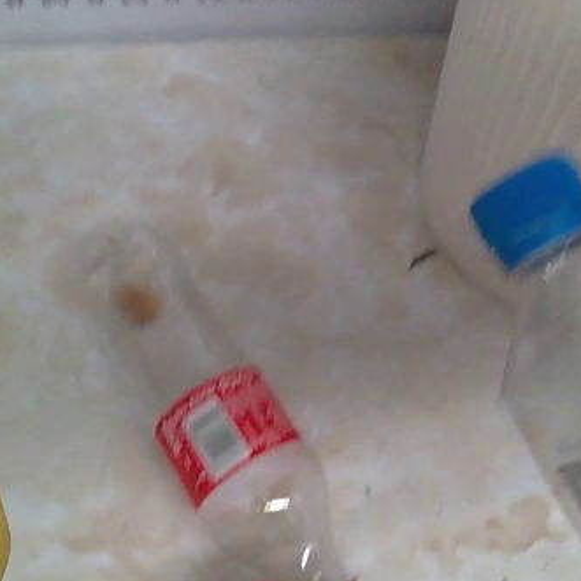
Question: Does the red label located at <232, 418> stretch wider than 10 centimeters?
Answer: no

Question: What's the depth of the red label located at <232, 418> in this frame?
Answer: Close to 32.3 centimeters.

